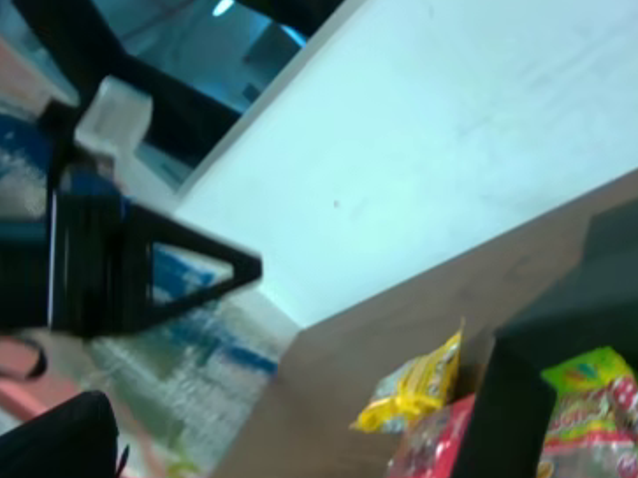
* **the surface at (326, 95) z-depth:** 80.5 centimetres
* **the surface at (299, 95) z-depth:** 83.0 centimetres
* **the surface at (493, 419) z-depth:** 43.5 centimetres
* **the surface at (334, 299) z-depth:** 109.1 centimetres
